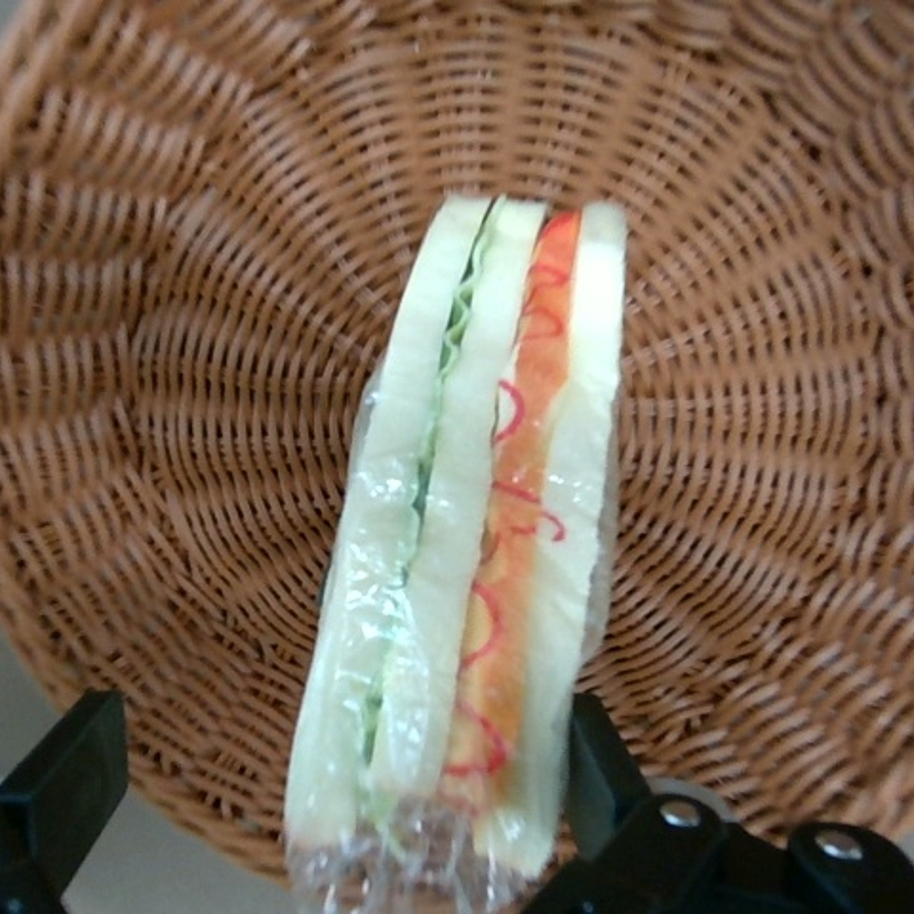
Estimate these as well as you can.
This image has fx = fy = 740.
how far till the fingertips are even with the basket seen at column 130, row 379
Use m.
0.077 m
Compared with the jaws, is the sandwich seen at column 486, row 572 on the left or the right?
right
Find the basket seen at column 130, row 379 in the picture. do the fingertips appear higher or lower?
lower
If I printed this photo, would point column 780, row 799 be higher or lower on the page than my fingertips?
lower
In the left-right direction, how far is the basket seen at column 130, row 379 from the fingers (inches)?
2.8 in left
